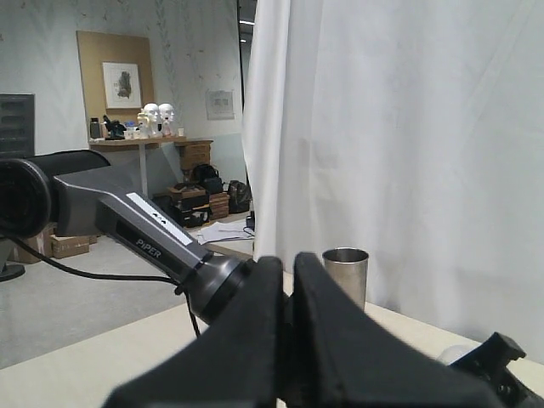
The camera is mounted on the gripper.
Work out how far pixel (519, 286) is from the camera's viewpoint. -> 26.8 in
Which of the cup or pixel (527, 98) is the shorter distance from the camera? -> pixel (527, 98)
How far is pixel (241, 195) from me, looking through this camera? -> 182.0 in
